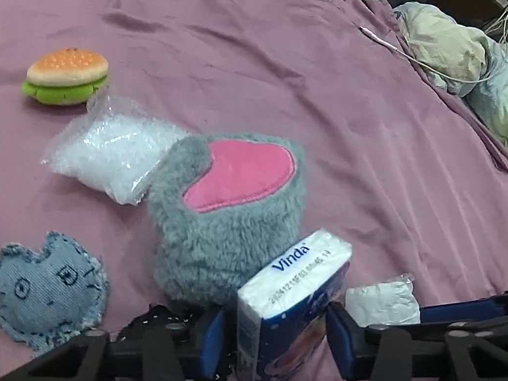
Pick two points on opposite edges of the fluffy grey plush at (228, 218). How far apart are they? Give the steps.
Physical size ≈ 5.8 cm
Endpoints: (155, 221), (300, 217)
Size in pixels = √((300 - 155)² + (221 - 217)²) = 145 px
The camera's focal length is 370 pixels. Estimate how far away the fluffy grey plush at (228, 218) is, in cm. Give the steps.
Distance from the camera = focal length × physical size / size in pixels = 370 × 5.8 / 145 = 14.8 cm
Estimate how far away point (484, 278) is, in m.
0.305
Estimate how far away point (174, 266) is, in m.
0.139
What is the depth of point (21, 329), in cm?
13.6
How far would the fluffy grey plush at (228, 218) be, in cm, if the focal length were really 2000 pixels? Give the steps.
Distance from the camera = focal length × physical size / size in pixels = 2000 × 5.8 / 145 = 80.0 cm
